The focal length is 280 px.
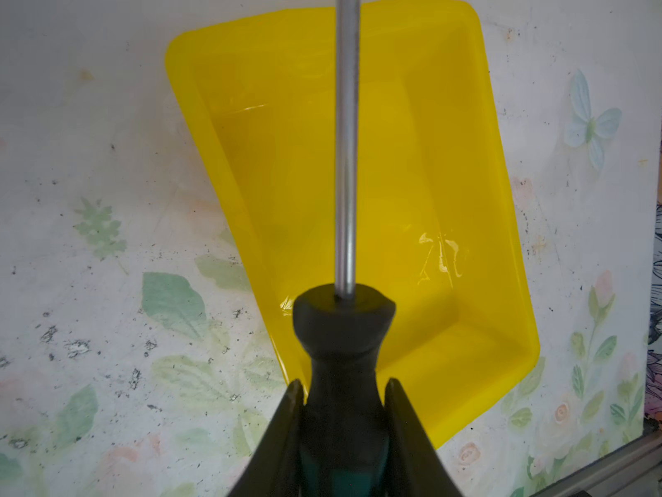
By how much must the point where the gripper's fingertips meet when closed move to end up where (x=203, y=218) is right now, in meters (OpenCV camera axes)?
(-0.091, -0.068, 0.099)

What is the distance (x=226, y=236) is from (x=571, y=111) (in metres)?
0.392

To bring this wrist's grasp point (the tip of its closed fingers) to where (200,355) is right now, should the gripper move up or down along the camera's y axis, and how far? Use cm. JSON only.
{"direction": "down", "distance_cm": 2.0}

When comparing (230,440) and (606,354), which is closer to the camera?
(230,440)

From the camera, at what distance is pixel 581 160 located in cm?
31.2

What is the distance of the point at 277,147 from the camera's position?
20.1cm

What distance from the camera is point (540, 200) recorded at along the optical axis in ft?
0.967

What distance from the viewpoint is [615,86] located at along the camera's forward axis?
32.5 centimetres

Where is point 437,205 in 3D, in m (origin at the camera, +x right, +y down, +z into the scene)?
(0.097, -0.037, 0.246)

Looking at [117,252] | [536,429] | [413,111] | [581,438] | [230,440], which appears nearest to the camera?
[117,252]

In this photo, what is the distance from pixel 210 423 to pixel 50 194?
0.167m

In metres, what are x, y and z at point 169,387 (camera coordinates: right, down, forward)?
(-0.108, 0.087, 0.196)

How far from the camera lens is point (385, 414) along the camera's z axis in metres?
0.069

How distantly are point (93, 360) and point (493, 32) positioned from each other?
0.411m

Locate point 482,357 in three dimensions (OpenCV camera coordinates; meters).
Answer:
(0.120, 0.080, 0.214)

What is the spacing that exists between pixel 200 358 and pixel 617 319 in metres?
0.506

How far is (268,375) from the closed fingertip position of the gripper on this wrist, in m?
0.137

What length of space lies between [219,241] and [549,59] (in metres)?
0.378

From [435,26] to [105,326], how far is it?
265 mm

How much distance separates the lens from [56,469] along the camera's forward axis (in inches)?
7.15

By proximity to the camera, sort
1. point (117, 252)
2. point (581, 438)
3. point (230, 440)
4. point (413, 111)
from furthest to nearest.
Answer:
point (581, 438)
point (413, 111)
point (230, 440)
point (117, 252)

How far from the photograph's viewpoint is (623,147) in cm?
33.7

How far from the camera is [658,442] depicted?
1.337 feet

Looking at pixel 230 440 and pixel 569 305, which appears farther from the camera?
pixel 569 305

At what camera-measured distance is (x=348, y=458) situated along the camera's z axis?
62 millimetres

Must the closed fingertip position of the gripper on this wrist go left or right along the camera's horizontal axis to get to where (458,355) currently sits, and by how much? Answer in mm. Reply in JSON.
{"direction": "right", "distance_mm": 99}

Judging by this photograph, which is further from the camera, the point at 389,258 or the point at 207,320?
the point at 389,258
